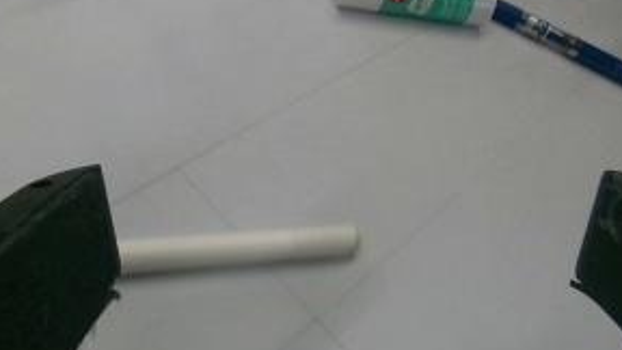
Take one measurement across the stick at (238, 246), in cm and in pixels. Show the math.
Real span ≈ 1.4 cm
Endpoints: (238, 233), (240, 267)
Span in pixels = √((240 − 238)² + (267 − 233)²) = 34 px
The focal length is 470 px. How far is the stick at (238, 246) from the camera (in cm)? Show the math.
Depth = focal length × real span / span in pixels = 470 × 1.4 / 34 = 19.4 cm
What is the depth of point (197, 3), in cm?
27.0
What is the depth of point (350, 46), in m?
0.27
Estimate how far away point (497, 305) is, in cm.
20.5
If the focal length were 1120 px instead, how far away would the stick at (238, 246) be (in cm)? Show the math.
Depth = focal length × real span / span in pixels = 1120 × 1.4 / 34 = 46.1 cm
